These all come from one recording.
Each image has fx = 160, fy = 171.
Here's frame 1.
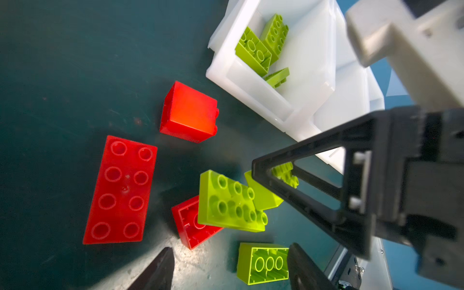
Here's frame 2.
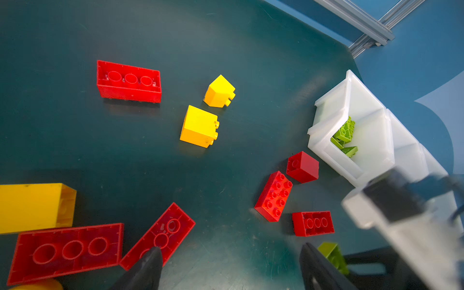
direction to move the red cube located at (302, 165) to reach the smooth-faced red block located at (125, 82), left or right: left
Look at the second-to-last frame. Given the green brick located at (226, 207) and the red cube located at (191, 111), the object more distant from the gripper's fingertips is the red cube.
